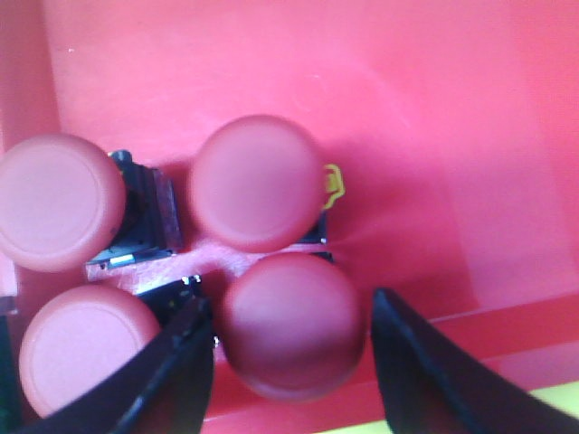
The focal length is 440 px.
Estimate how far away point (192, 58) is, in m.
0.206
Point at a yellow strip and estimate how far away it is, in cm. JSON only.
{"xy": [566, 398], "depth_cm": 18.5}
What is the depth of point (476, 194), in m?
0.194
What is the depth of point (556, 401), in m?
0.185
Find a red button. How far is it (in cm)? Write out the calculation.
Position in the image: (295, 325)
Endpoints: (243, 274), (345, 381)
Apparent span = sqrt((345 - 243)^2 + (381 - 274)^2) = 148 px
True span ≈ 3.7 cm
Depth = focal length * true span / apparent span = 440 * 3.7 / 148 = 11.0 cm
